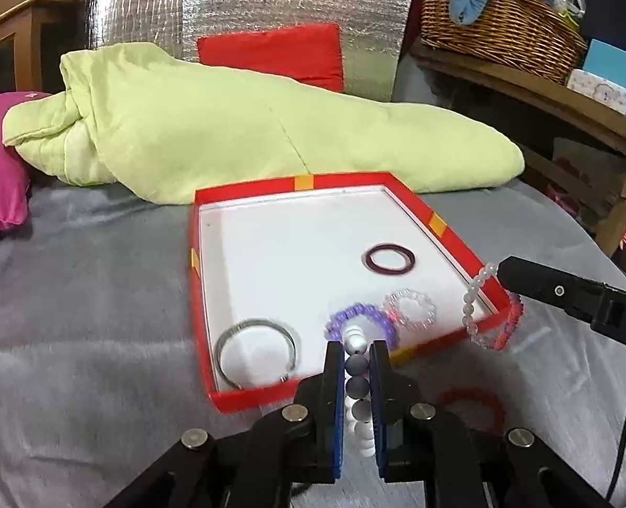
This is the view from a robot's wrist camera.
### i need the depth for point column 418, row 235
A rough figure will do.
roughly 37 centimeters

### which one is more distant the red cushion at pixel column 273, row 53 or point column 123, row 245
the red cushion at pixel column 273, row 53

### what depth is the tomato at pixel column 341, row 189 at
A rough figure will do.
I can't see the tomato here.

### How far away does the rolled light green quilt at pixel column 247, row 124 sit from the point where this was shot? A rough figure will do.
roughly 38 centimeters

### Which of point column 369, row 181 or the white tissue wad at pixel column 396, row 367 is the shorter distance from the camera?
I can't tell, because I don't see any white tissue wad.

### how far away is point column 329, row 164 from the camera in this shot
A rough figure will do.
roughly 43 centimeters

